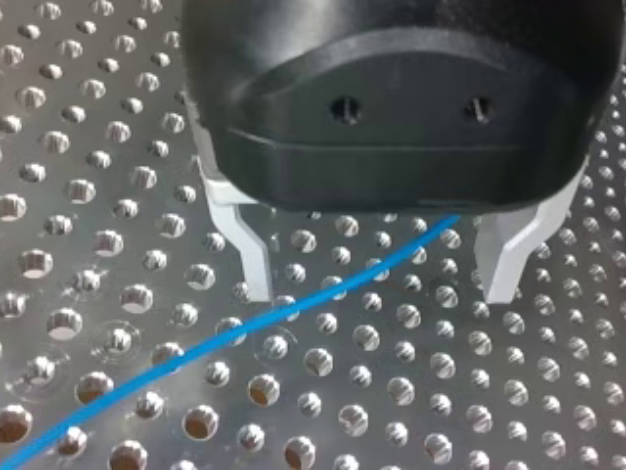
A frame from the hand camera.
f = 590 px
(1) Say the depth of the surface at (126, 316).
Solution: The camera is 17cm from the surface at (126, 316).
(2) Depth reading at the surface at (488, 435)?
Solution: Around 19cm.
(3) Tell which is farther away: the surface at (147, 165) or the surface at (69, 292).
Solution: Probably the surface at (147, 165).
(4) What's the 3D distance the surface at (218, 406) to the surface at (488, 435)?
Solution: Close to 9cm.
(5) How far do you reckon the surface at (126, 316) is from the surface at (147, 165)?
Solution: They're about 6cm apart.
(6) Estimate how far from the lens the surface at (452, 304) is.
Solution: About 21cm.
